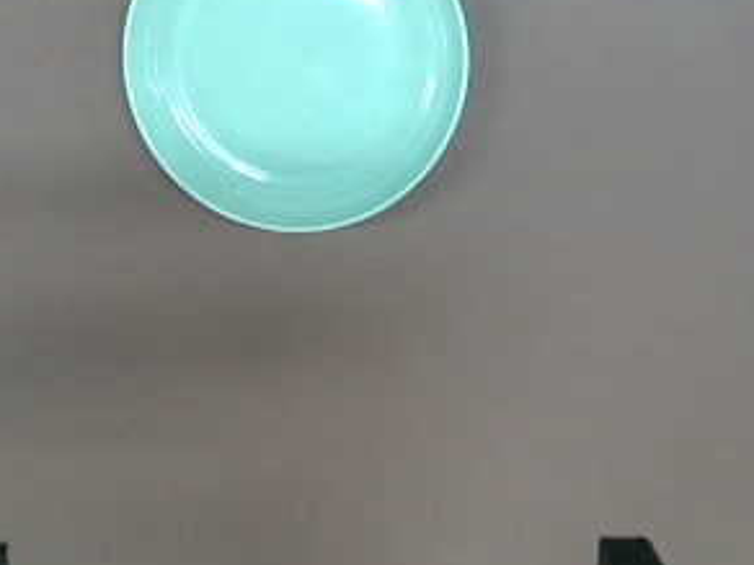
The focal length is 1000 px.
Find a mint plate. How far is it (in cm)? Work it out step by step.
Location: (295, 58)
Edge pixels: (122, 59), (468, 59)
Span in pixels = 468 − 122 = 346 px
Actual span ≈ 20.2 cm
Depth = focal length × actual span ÷ span in pixels = 1000 × 20.2 ÷ 346 = 58.4 cm
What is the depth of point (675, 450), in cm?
63.0
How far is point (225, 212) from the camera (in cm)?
59.3
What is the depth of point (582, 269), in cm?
61.1
